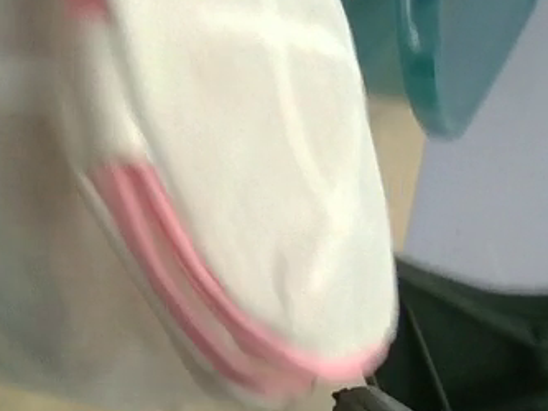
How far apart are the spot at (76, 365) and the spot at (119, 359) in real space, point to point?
1.2 centimetres
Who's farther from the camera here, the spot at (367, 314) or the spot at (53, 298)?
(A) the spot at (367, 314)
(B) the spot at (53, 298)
(A) the spot at (367, 314)
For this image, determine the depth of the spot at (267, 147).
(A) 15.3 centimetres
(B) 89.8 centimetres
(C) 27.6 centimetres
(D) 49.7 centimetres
(A) 15.3 centimetres
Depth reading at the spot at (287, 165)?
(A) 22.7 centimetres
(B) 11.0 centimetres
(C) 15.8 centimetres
(C) 15.8 centimetres
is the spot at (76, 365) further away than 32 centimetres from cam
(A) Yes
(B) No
(B) No
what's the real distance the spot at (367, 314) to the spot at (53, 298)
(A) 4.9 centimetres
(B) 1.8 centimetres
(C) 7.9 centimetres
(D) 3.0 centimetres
(C) 7.9 centimetres
